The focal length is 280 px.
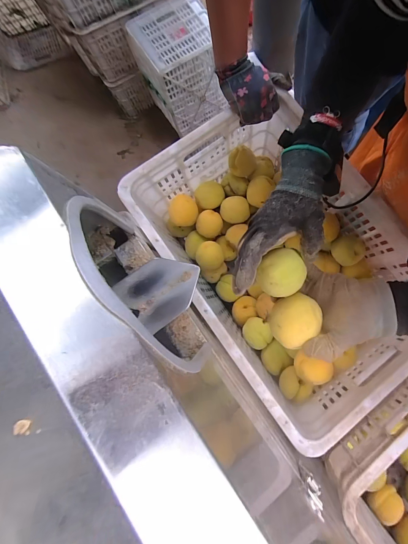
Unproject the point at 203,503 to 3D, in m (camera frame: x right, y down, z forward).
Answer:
(0.003, 0.131, 0.186)

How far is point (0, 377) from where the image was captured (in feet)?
0.589

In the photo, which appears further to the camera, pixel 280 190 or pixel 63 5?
pixel 63 5

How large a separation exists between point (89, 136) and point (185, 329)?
171.8 cm

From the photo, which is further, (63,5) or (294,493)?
(63,5)

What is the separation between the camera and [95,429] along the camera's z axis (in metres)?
0.173

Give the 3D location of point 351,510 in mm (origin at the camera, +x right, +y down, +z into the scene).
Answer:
(214, 327, 417)

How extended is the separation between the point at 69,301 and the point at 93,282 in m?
0.019

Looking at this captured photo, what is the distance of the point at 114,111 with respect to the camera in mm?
1783

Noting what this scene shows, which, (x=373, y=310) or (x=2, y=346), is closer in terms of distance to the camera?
(x=2, y=346)

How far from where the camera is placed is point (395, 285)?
1.098 feet

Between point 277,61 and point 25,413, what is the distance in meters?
1.907

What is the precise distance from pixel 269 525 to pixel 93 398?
1.482 ft

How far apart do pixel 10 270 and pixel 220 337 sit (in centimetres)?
31.7

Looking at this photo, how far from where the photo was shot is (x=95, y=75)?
1.699 metres

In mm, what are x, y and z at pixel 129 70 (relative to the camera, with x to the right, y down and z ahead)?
(-373, -1062, 1394)

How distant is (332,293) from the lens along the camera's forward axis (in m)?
0.359

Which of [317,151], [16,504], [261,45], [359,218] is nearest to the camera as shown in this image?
[16,504]

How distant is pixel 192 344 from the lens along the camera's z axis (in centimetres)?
39.7

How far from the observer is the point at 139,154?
165.3 centimetres

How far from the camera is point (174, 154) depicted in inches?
19.43

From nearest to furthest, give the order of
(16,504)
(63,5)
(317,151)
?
(16,504) < (317,151) < (63,5)

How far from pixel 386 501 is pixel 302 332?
1.853 ft
